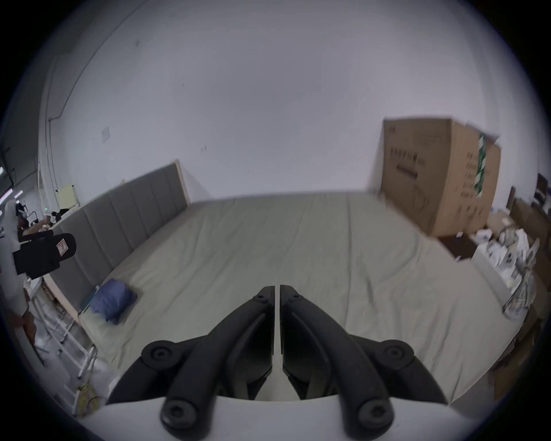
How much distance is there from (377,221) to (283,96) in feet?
2.92

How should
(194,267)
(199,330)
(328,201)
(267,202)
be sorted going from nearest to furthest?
(199,330) → (194,267) → (328,201) → (267,202)

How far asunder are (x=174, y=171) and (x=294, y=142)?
0.90 metres

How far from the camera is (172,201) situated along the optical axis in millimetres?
1028

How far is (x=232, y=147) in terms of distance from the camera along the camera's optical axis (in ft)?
3.34

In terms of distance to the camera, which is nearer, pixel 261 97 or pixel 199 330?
pixel 199 330

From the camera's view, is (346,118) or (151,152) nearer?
(346,118)

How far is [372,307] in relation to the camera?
1.064 ft

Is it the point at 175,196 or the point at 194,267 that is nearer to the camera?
the point at 194,267

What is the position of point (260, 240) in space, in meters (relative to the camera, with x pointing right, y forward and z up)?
(-0.061, 0.646, -0.078)

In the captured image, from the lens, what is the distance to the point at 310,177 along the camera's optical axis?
1.06 m

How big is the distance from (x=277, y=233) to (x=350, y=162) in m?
0.72

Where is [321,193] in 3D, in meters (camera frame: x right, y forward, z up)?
(0.305, 1.039, 0.182)

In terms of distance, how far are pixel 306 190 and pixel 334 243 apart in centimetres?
60.6

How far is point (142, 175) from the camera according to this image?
0.77 metres

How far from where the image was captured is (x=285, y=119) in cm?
89.0

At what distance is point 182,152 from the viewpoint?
1.06 m

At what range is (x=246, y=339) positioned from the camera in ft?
0.18

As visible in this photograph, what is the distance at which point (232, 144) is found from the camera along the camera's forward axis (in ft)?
3.30

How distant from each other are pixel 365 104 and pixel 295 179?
705 millimetres

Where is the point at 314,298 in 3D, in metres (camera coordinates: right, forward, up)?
(0.101, 0.384, -0.200)

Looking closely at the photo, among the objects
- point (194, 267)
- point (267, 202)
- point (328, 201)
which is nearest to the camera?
point (194, 267)

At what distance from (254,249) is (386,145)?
102.2 centimetres
